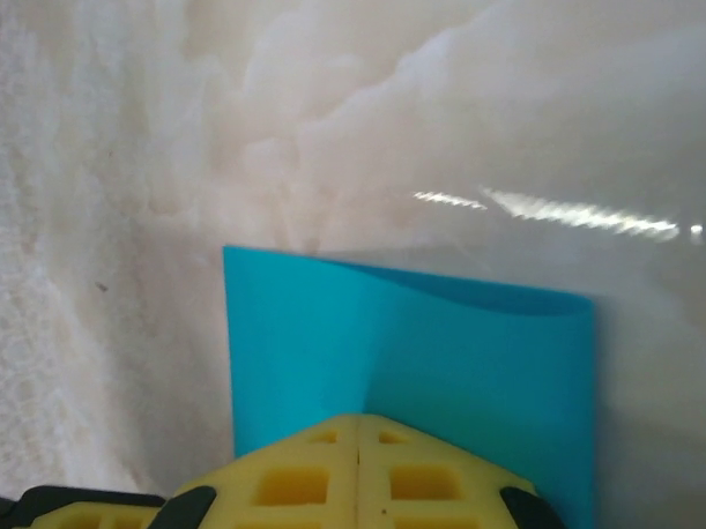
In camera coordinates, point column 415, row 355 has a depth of 0.08 m.
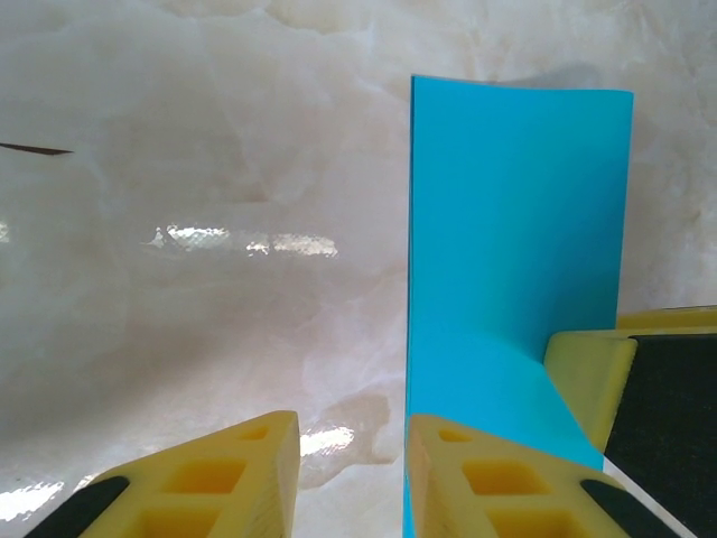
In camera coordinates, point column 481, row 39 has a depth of 0.14 m.
